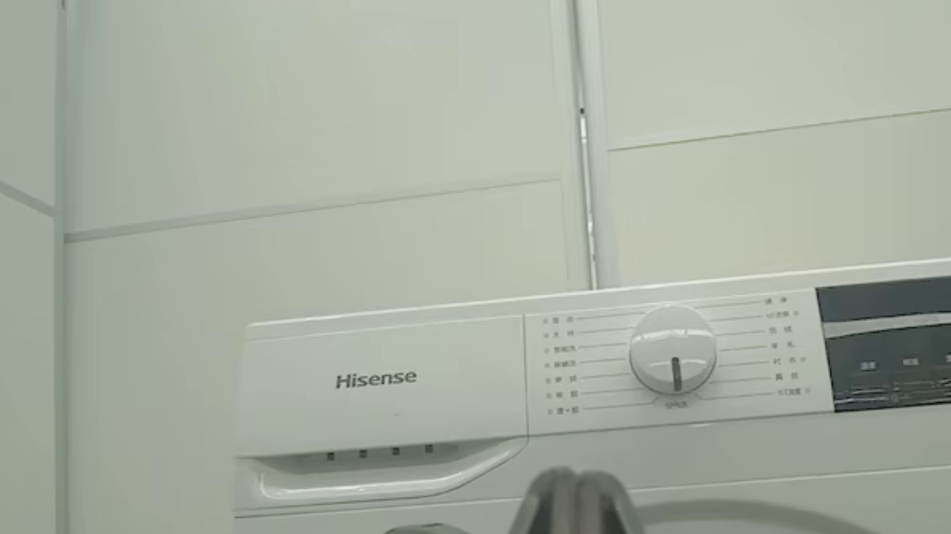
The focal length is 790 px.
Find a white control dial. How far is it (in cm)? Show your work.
Pixel: (673, 353)
Opposite edges: (641, 383), (705, 319)
Size in the image = √((705 − 641)² + (383 − 319)²) = 91 px
Physical size ≈ 4.5 cm
Depth = focal length × physical size / size in the image = 790 × 4.5 / 91 = 39.1 cm
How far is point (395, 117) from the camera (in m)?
1.000
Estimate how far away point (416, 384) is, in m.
0.376
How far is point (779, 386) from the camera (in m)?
0.381
